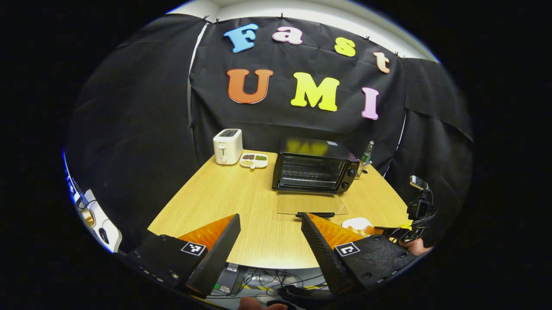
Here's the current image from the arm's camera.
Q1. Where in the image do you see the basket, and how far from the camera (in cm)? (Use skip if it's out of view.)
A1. skip

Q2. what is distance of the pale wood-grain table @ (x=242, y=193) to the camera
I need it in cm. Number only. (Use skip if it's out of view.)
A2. 49.7

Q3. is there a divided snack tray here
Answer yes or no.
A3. yes

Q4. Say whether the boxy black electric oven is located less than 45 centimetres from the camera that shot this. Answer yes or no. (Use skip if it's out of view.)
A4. no

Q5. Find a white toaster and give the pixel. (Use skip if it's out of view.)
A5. (x=227, y=147)

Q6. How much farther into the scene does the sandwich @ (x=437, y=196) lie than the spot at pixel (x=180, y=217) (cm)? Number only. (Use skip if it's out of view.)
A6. skip

